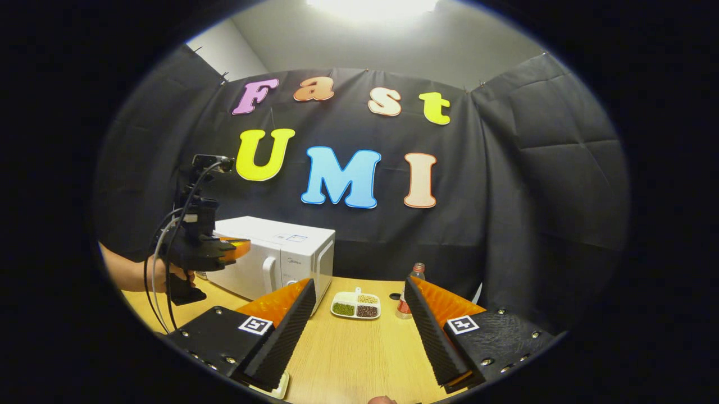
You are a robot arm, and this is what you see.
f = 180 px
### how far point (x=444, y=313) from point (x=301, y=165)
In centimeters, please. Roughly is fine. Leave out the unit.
85

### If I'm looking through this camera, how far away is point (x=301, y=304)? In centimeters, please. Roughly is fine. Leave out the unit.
10

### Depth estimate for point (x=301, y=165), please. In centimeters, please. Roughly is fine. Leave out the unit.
81

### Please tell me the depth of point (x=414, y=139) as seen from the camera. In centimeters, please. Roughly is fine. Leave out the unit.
84

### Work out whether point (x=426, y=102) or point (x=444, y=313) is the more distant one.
point (x=426, y=102)

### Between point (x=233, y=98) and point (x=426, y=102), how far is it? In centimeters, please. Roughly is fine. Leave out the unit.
128

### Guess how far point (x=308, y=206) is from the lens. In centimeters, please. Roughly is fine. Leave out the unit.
81

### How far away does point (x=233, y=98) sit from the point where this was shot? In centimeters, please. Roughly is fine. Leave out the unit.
77

